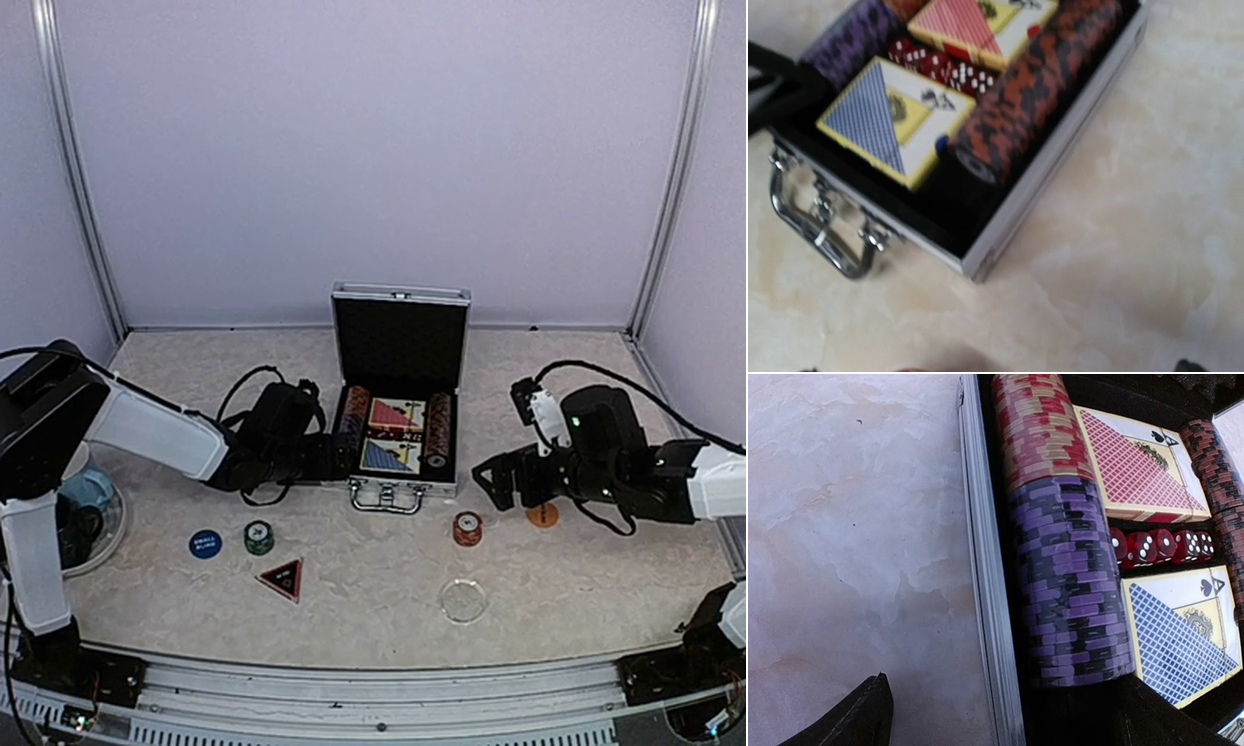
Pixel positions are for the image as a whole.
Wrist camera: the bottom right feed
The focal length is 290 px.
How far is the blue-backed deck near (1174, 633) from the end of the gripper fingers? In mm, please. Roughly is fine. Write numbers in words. Eighty-two millimetres
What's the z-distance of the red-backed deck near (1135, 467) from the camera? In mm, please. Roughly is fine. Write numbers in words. One hundred thirty-nine millimetres
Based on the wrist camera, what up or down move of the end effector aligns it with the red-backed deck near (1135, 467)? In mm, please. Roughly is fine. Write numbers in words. Up by sixty-three millimetres
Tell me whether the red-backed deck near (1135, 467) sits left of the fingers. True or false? False
